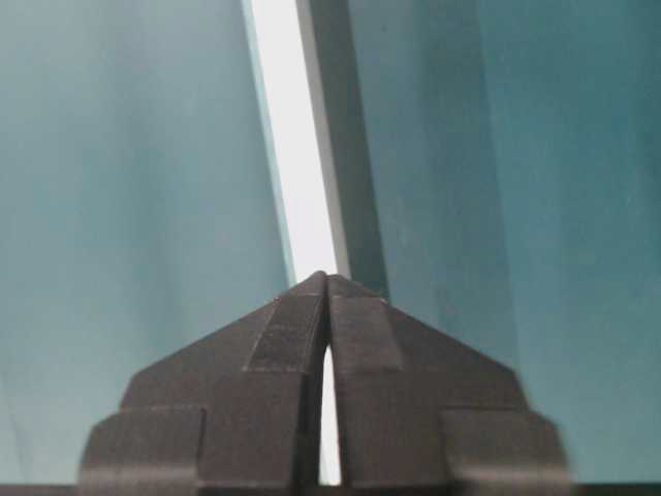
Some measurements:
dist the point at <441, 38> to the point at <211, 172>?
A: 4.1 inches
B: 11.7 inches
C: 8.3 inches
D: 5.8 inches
A: 4.1 inches
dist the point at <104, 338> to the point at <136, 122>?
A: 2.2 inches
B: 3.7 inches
B: 3.7 inches
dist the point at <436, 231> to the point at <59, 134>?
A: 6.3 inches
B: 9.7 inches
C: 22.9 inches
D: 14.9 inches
A: 6.3 inches
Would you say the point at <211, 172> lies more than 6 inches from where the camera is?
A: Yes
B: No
A: Yes
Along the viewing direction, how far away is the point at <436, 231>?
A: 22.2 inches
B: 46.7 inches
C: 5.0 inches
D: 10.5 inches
D: 10.5 inches
